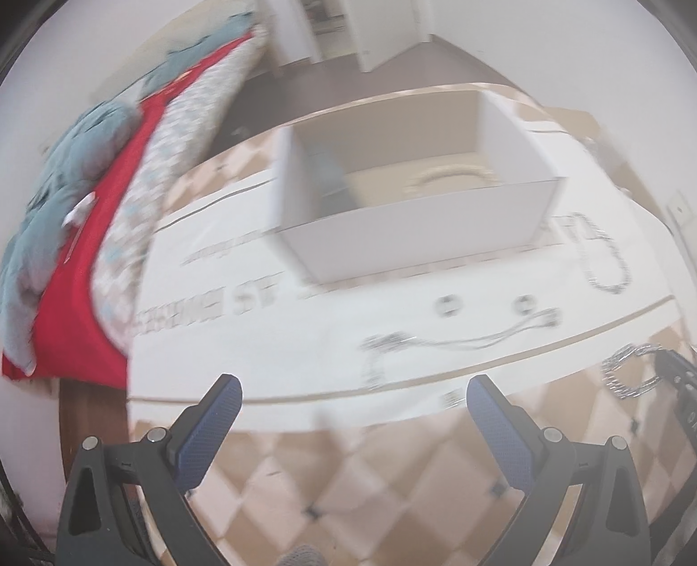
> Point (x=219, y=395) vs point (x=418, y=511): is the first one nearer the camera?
yep
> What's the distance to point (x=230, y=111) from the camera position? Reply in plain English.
It's roughly 1.532 m from the lens.
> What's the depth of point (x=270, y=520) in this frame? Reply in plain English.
It's roughly 0.137 m from the lens.
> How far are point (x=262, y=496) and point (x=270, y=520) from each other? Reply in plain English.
0.020 m or so.
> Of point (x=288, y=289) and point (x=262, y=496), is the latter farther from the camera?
nope
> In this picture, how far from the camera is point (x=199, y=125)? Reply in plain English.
Its depth is about 0.521 m.
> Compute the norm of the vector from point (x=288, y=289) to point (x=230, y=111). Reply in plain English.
Best guess: 1.956 m.
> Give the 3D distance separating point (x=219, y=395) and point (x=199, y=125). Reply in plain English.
~0.688 m
